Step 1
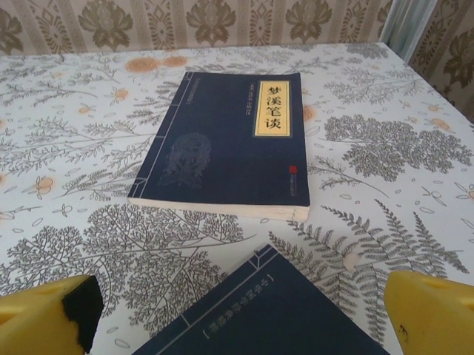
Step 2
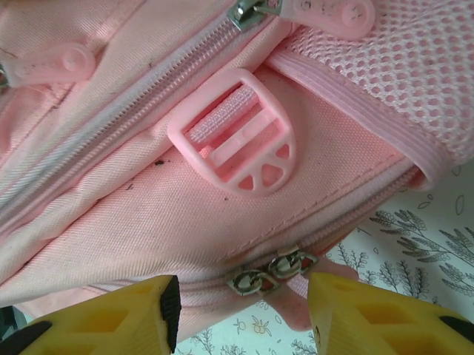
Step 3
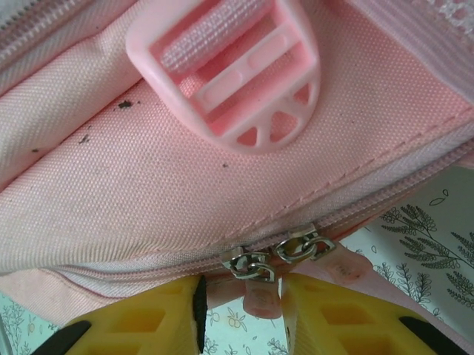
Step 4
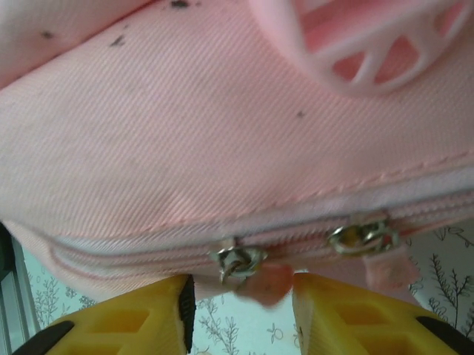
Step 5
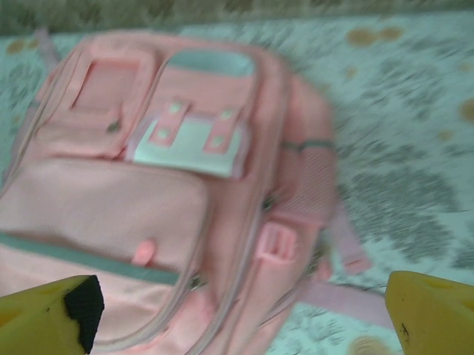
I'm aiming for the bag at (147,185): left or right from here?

left

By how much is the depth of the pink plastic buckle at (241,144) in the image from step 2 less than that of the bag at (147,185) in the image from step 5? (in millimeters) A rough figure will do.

173

